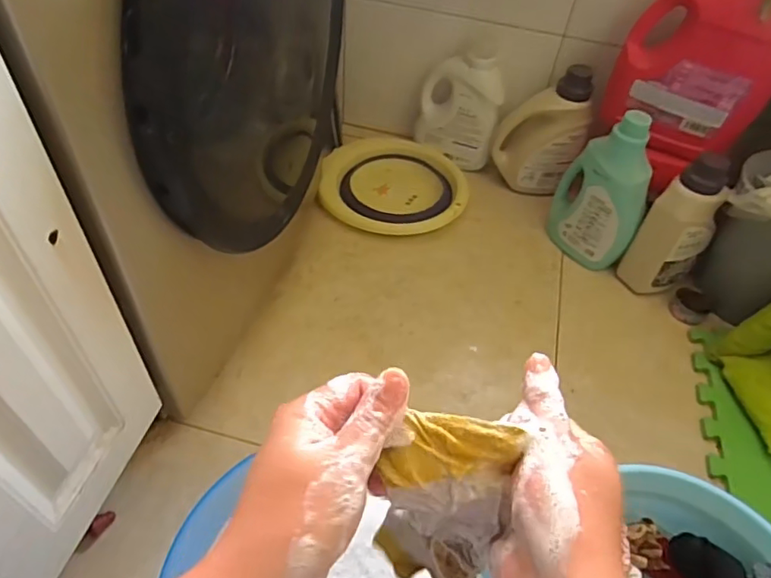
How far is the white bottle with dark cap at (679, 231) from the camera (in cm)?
98.4
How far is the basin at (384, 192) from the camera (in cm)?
116.6
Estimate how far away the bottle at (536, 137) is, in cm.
115.4
